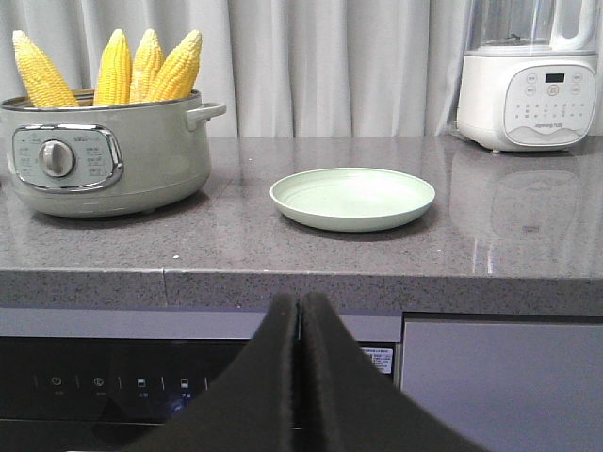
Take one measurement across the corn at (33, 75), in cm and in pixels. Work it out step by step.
Actual size ≈ 4.2 cm
Edges: (24, 82), (52, 64)
Size in the image = sqrt((52 - 24)^2 + (82 - 64)^2) = 33 px
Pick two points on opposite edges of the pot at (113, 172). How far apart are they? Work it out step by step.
Actual size ≈ 12.2 cm
Edges: (113, 106), (113, 215)
Size in the image = 215 - 106 = 109 px
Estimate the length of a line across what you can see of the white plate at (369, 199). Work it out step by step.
Actual size ≈ 18.6 cm
Edges: (273, 199), (432, 199)
Size in the image = 432 - 273 = 159 px
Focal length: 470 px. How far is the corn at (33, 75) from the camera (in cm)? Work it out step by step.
Distance = focal length * actual size / size in the image = 470 * 4.2 / 33 = 59.8 cm
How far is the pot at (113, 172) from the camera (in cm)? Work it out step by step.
Distance = focal length * actual size / size in the image = 470 * 12.2 / 109 = 52.6 cm
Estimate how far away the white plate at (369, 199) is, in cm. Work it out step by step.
Distance = focal length * actual size / size in the image = 470 * 18.6 / 159 = 55.0 cm
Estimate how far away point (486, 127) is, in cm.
82.0
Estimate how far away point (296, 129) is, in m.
1.035
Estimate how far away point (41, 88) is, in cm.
59.8
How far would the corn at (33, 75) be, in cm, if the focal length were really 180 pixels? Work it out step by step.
Distance = focal length * actual size / size in the image = 180 * 4.2 / 33 = 22.9 cm
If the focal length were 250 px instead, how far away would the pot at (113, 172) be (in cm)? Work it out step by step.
Distance = focal length * actual size / size in the image = 250 * 12.2 / 109 = 28.0 cm
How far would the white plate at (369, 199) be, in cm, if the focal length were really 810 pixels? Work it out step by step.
Distance = focal length * actual size / size in the image = 810 * 18.6 / 159 = 94.8 cm
